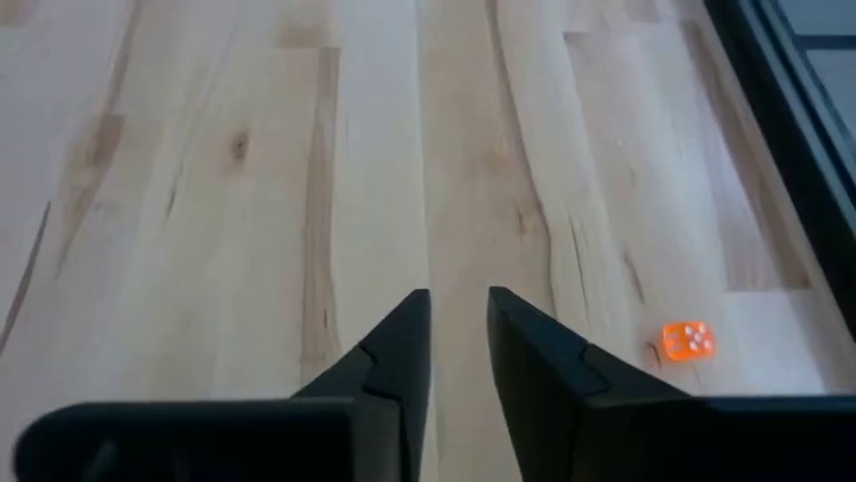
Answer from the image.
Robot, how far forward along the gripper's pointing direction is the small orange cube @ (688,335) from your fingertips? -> 6.3 centimeters from the fingertips.
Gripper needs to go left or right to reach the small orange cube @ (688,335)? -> Easy: right.
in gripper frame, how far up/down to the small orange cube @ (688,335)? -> It's 4.7 centimeters down.
